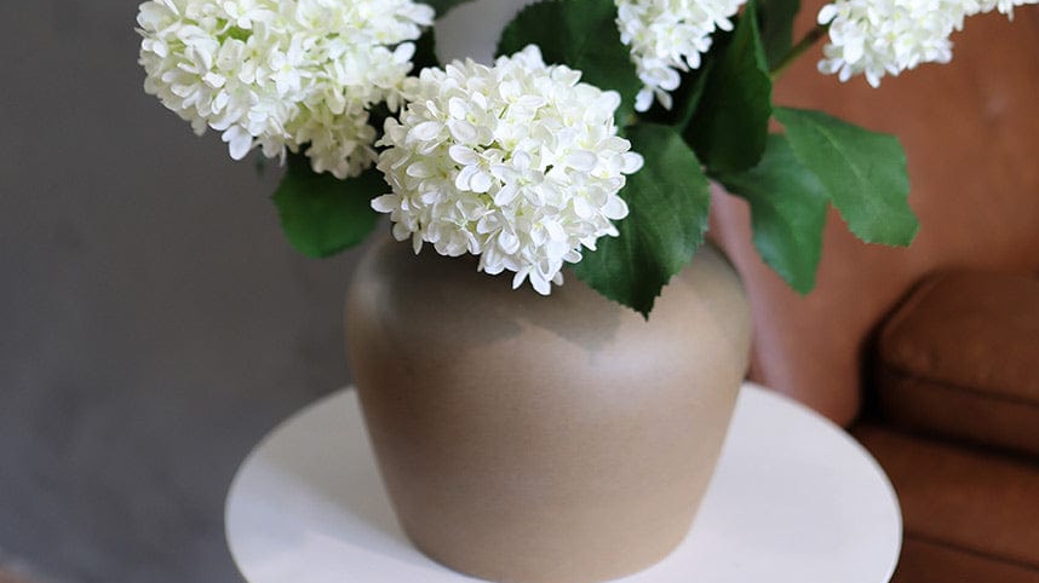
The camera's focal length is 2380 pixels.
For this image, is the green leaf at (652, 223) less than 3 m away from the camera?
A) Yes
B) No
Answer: A)
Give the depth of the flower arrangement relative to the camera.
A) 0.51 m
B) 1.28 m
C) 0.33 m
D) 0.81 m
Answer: B)
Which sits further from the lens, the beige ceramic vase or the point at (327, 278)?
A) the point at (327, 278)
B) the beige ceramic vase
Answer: A)
